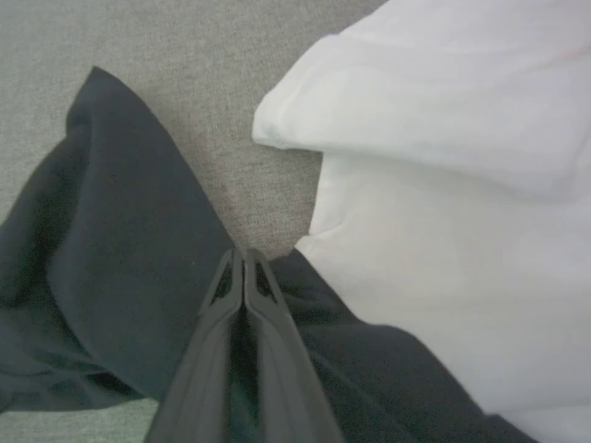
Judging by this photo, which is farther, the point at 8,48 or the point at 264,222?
the point at 8,48

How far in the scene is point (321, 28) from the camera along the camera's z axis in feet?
0.54

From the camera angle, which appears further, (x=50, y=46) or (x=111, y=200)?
(x=50, y=46)

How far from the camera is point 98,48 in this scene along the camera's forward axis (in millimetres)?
167

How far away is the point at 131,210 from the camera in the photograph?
0.382 ft

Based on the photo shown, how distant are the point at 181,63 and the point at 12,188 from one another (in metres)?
0.11

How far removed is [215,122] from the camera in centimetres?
14.4

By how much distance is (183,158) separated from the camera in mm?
129

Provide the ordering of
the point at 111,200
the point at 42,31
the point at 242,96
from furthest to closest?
the point at 42,31 > the point at 242,96 > the point at 111,200

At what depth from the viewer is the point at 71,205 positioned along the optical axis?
4.64 inches

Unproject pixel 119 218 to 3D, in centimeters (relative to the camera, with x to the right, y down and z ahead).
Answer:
(-7.1, -0.1, 11.5)

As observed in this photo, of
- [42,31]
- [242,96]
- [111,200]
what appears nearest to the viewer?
[111,200]

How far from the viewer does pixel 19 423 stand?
4.51 inches

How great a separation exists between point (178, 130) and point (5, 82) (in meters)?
0.13

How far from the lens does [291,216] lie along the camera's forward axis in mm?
133

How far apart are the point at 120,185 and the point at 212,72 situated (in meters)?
0.08

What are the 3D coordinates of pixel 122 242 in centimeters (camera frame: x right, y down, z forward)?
(-6.9, 0.9, 11.3)

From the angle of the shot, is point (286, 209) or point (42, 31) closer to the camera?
point (286, 209)

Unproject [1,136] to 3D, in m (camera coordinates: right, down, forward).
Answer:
(-0.167, -0.049, 0.148)

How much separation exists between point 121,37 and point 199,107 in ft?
0.28

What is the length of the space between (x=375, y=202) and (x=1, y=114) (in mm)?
216

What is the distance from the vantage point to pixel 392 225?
13.3cm
